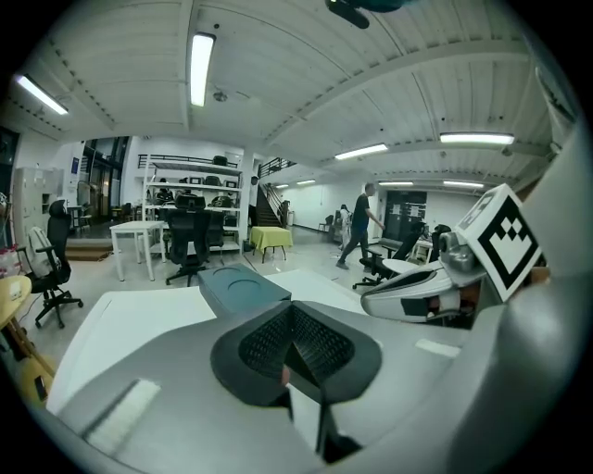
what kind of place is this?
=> a large indoor workshop or office
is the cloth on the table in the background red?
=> no, it's a yellow-green colour.
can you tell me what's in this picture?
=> it's a fisheye view of a big indoor workspace with office chairs, tables, white shelves and a person walking by, with robot gripper parts up close.
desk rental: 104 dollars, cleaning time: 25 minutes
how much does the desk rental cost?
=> the desk rental costs 104 dollars.
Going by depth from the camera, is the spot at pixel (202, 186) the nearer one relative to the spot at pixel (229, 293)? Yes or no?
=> No.
